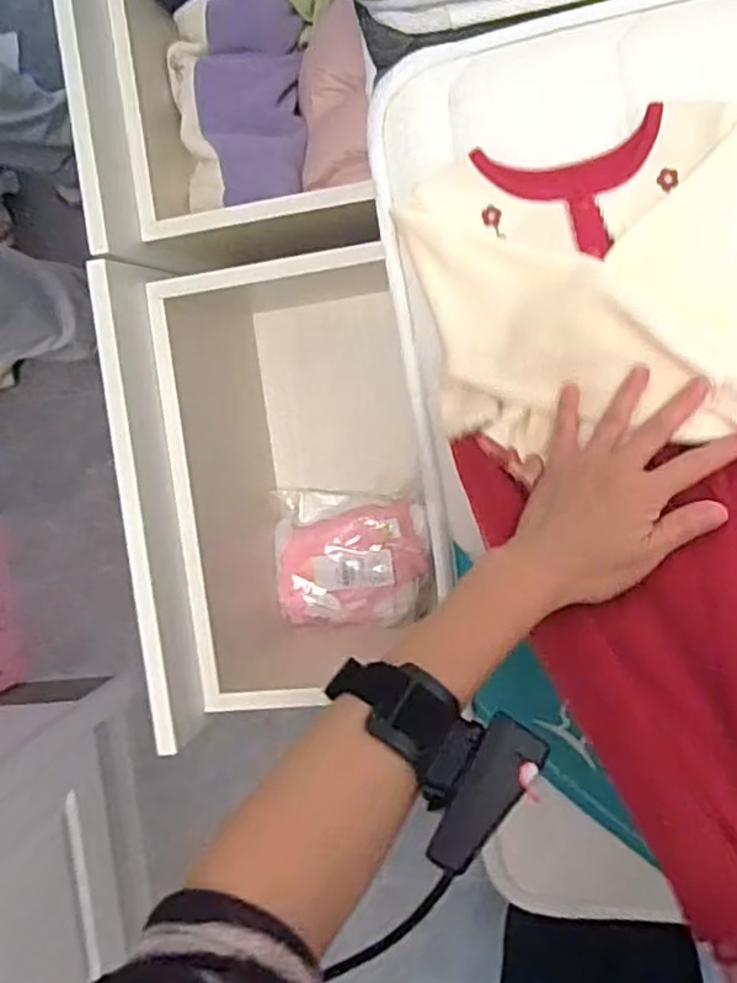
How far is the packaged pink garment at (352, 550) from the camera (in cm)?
90.0
